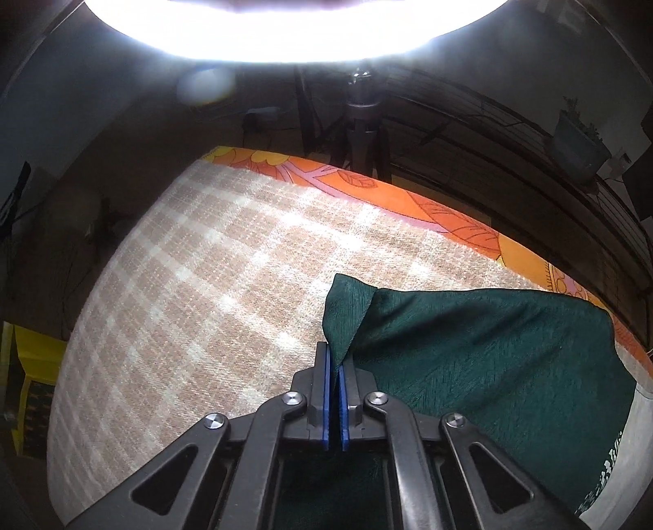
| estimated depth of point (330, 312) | 13.6 centimetres |
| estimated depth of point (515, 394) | 11.4 centimetres |
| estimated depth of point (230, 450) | 6.0 centimetres |
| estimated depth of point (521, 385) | 11.5 centimetres |
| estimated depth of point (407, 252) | 16.8 centimetres |
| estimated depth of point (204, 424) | 6.2 centimetres |
